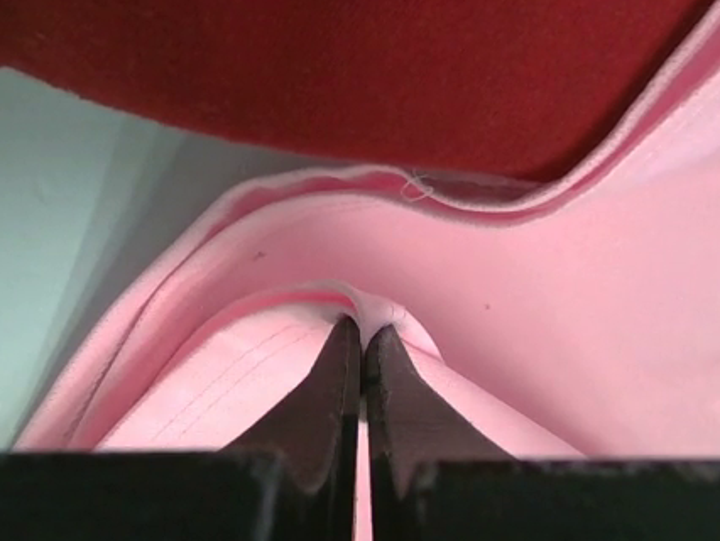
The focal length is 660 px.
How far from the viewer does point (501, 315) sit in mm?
228

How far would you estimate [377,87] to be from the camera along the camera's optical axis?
3.29 inches

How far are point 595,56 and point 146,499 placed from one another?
0.085m

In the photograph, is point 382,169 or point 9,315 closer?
point 382,169

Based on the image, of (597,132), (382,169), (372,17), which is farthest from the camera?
(382,169)

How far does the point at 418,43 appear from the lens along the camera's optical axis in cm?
8.0

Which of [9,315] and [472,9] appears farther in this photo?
[9,315]

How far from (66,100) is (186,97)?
86 millimetres

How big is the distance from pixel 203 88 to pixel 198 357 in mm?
114

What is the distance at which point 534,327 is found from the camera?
23.7 cm

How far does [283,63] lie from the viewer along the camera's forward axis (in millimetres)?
76

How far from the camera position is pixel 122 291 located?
0.170 meters

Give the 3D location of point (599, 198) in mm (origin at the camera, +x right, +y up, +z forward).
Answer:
(82, 25, 224)

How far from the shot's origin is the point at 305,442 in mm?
83

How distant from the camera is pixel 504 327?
0.230 m

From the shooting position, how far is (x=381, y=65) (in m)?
0.081

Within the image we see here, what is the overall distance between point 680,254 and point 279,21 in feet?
0.741

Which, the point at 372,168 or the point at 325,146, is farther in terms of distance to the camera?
the point at 372,168

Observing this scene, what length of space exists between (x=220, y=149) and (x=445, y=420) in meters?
0.102

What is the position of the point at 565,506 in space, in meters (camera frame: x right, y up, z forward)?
(0.010, -0.012, 0.032)

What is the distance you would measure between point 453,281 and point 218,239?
0.081 metres

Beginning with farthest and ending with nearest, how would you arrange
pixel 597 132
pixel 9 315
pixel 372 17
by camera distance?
pixel 9 315 → pixel 597 132 → pixel 372 17

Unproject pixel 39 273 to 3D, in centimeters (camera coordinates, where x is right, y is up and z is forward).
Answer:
(-7.8, -0.1, 16.1)
